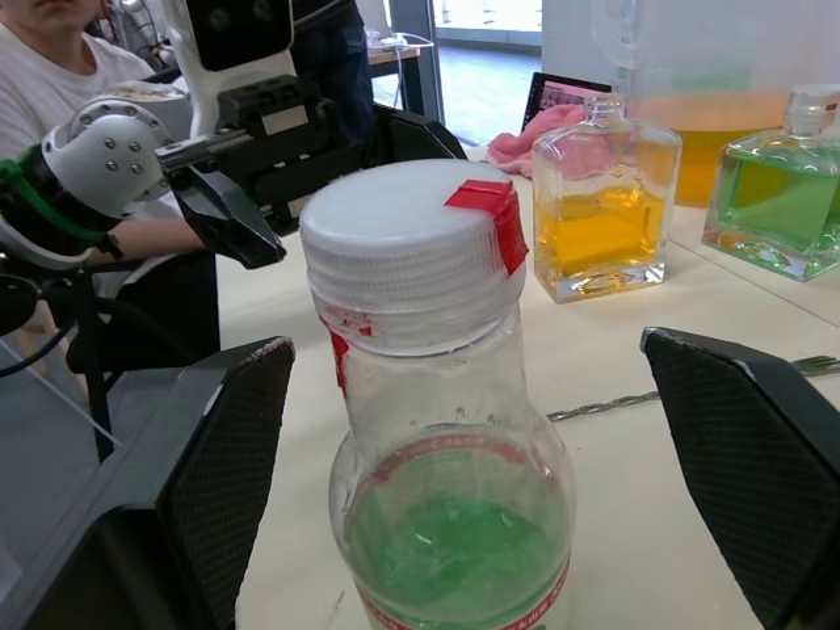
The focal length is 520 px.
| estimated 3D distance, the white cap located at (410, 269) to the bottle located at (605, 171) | 0.321 m |
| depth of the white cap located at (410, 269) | 0.074 m |
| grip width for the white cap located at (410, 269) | 0.035 m |
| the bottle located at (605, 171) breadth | 0.097 m |
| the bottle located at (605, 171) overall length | 0.142 m |
